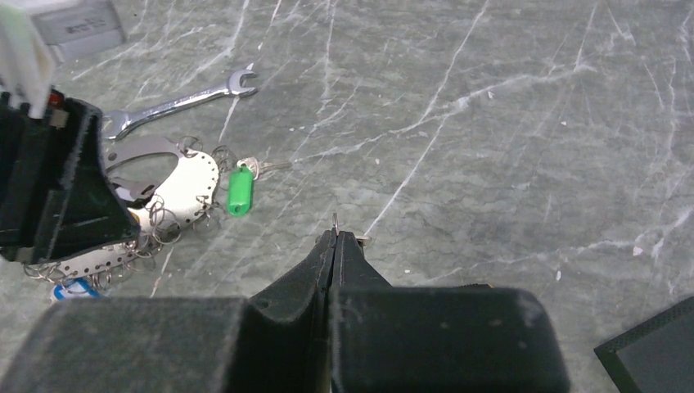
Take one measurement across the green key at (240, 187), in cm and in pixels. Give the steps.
True size ≈ 5.0 cm
Edge pixels: (238, 216), (242, 166)
Size in pixels = √((242 − 238)² + (216 − 166)²) = 50 px
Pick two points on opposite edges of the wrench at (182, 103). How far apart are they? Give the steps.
True size ≈ 14.5 cm
Edge pixels: (109, 127), (242, 85)
Size in pixels = √((242 − 109)² + (127 − 85)²) = 139 px
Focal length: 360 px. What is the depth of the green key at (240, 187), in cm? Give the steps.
Distance from the camera = focal length × true size / size in pixels = 360 × 5.0 / 50 = 36.0 cm
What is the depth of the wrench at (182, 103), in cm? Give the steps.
Distance from the camera = focal length × true size / size in pixels = 360 × 14.5 / 139 = 37.6 cm
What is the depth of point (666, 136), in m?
0.34
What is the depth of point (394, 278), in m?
0.31
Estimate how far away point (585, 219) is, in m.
0.32
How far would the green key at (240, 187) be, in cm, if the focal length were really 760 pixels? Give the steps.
Distance from the camera = focal length × true size / size in pixels = 760 × 5.0 / 50 = 76.0 cm
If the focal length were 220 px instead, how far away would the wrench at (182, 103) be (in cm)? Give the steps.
Distance from the camera = focal length × true size / size in pixels = 220 × 14.5 / 139 = 22.9 cm
